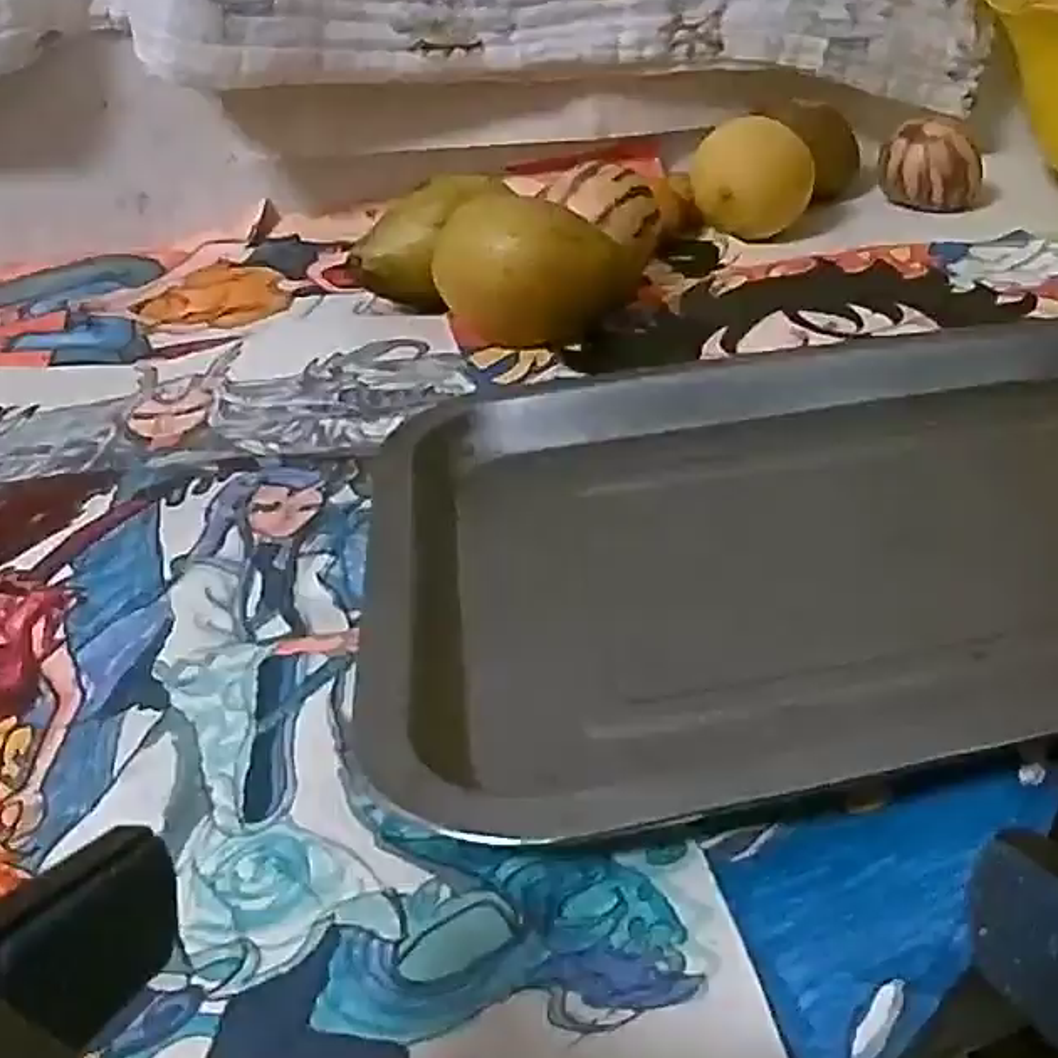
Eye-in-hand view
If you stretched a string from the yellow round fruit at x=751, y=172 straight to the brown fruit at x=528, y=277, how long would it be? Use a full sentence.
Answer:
In the real scene, the yellow round fruit at x=751, y=172 and the brown fruit at x=528, y=277 are separated by 15.1 centimetres, point to point.
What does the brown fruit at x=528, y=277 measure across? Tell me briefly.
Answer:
The brown fruit at x=528, y=277 is roughly 7.5 centimetres across.
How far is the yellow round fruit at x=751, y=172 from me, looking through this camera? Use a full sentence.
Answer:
The distance between the lens and the yellow round fruit at x=751, y=172 is 53.2 centimetres.
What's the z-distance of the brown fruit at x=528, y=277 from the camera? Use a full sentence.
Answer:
From the viewpoint of this photo, the brown fruit at x=528, y=277 is 43.7 centimetres away.
